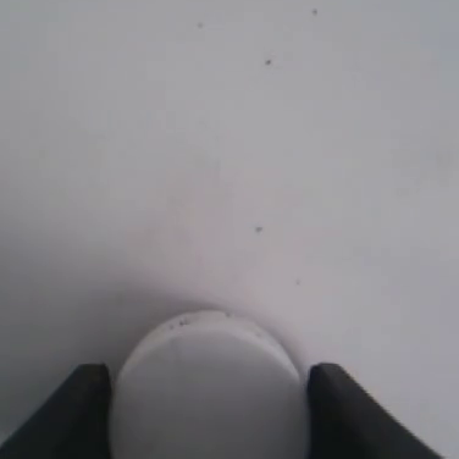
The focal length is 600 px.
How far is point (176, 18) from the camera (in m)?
0.122
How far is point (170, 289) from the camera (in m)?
0.122
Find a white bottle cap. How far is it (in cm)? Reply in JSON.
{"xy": [209, 419], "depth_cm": 10.0}
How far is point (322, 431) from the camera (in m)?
0.103
